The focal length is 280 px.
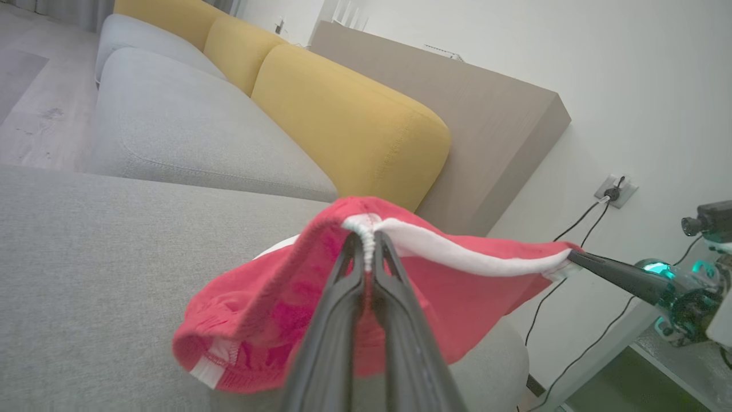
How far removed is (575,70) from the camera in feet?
3.37

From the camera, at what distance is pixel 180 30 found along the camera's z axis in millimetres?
2110

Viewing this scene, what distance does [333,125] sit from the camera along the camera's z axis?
1.01m

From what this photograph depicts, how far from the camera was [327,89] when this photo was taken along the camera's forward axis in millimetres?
1071

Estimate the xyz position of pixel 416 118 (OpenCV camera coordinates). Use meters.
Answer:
(0.153, -0.304, 0.845)

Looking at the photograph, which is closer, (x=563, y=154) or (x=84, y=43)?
(x=563, y=154)

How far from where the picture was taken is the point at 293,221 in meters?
0.48

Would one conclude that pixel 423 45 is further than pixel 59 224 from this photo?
Yes

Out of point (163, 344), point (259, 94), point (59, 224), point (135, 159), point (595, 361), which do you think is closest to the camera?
point (163, 344)

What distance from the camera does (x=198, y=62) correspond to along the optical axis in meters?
1.51

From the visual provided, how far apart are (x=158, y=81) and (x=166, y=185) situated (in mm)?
685

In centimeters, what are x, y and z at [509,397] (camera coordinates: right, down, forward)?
(22.2, 27.6, 42.2)

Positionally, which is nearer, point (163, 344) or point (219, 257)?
point (163, 344)

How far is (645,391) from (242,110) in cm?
162.5

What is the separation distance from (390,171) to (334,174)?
0.692ft

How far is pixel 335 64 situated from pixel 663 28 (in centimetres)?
117.3

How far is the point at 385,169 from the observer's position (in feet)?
2.86

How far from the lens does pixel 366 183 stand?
2.934 feet

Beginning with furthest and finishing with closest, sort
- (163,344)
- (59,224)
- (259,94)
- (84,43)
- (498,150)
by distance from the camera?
(84,43) → (259,94) → (498,150) → (59,224) → (163,344)

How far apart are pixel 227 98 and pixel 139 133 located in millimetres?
591

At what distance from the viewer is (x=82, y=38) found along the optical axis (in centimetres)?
206.6

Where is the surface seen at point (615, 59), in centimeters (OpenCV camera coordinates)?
(88.6, -56.8, 94.5)

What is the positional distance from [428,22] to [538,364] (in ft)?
5.65
